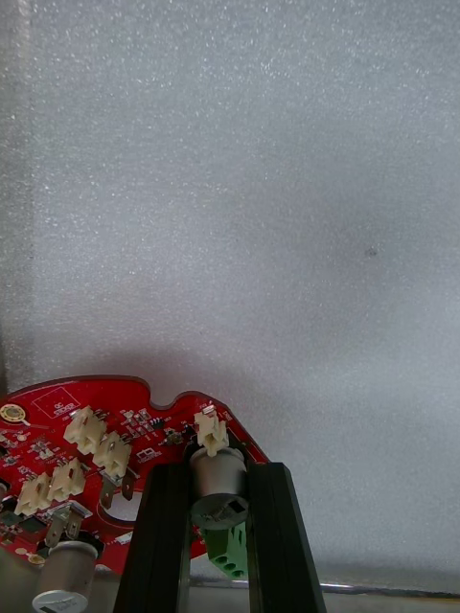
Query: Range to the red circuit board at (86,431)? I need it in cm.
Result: 9.8
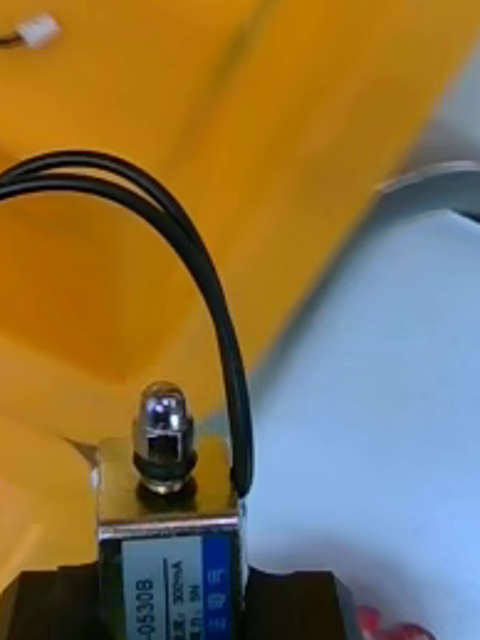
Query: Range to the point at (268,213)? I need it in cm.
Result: 17.6
